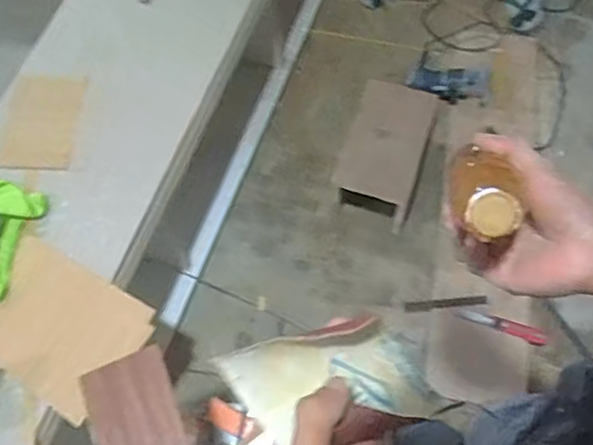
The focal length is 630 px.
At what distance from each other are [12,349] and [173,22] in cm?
80.7

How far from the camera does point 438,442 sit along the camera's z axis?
1.324 m

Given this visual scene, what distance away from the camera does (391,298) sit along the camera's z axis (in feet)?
4.694

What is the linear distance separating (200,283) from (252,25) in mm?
608

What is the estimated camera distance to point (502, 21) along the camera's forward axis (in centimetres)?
174.4

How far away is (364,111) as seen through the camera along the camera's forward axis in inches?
57.19

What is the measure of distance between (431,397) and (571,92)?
1455 mm

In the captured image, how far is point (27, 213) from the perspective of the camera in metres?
1.123

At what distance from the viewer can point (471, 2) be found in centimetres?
175.3

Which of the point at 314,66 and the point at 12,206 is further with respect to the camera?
the point at 314,66

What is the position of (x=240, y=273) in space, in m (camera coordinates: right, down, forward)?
(-0.136, 0.124, 1.524)

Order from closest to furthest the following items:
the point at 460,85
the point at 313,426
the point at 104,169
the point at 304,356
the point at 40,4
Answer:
the point at 313,426 < the point at 304,356 < the point at 104,169 < the point at 460,85 < the point at 40,4

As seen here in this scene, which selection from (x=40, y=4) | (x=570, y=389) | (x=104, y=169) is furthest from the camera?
(x=40, y=4)

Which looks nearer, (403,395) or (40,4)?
(403,395)

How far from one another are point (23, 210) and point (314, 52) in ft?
3.092

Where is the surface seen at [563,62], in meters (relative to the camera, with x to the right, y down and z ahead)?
(0.720, -0.429, 1.686)

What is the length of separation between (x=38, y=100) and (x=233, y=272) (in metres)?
0.580

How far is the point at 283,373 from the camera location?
38.5 cm

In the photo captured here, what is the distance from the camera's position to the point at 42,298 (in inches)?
43.63

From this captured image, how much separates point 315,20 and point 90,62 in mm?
748

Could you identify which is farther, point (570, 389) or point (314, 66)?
point (314, 66)

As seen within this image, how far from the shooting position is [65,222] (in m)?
1.132

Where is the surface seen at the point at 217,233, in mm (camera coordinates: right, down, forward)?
(-196, 27, 1552)
